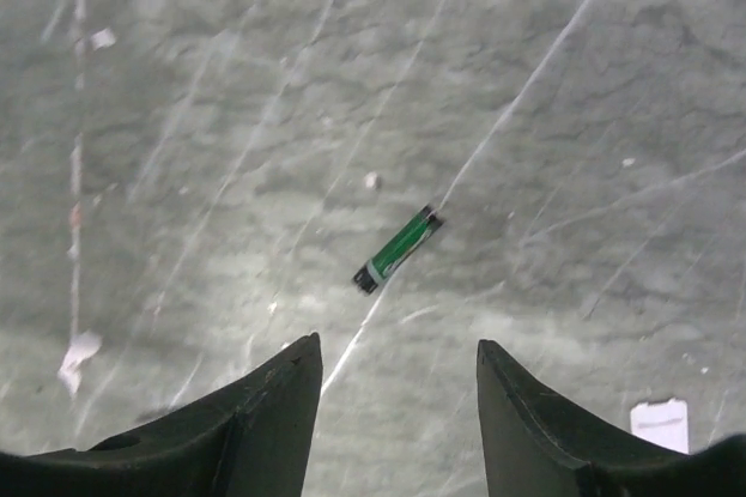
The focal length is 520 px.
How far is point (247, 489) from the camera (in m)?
0.079
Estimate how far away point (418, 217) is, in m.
0.202
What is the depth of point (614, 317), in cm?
21.5
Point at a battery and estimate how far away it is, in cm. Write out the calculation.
Pixel: (380, 266)
Opposite edges: (359, 288), (435, 212)
Apparent size = sqrt((435 - 359)^2 + (288 - 212)^2) = 107 px
Physical size ≈ 4.2 cm
Distance = focal length * physical size / apparent size = 520 * 4.2 / 107 = 20.4 cm
